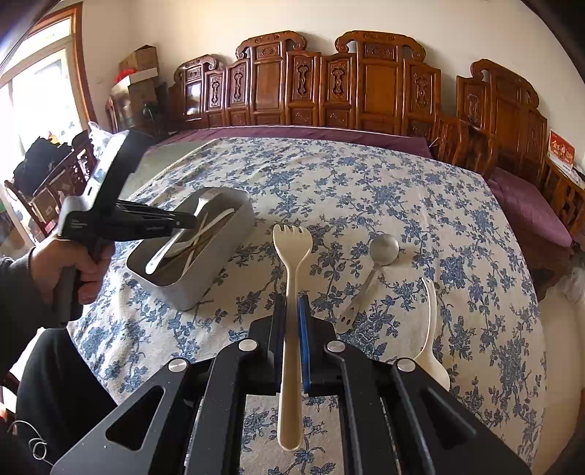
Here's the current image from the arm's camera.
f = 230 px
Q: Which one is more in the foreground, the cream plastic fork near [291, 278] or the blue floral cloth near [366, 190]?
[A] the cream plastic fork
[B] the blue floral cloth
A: [A] the cream plastic fork
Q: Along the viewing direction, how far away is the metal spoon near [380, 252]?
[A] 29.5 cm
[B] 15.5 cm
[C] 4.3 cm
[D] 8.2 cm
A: [A] 29.5 cm
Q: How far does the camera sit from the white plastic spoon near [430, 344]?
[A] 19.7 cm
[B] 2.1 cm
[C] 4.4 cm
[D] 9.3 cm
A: [A] 19.7 cm
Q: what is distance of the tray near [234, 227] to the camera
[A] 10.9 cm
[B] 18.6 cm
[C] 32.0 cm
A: [C] 32.0 cm
